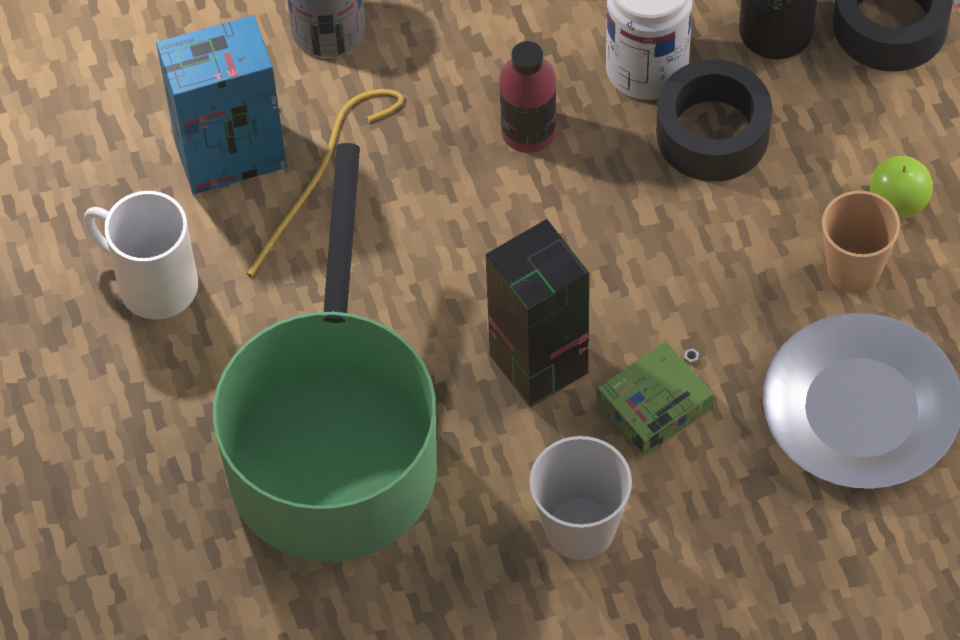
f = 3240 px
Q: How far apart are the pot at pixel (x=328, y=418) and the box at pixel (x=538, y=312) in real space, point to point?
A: 0.26 m
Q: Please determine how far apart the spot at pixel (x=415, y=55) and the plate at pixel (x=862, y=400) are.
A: 0.58 m
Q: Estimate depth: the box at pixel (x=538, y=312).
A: 2.88 m
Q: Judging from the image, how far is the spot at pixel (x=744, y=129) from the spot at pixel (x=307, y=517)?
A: 0.60 m
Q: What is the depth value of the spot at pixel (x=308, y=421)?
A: 3.02 m
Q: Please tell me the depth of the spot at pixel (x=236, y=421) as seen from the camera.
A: 3.00 m
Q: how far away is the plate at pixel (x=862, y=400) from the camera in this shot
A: 3.02 m
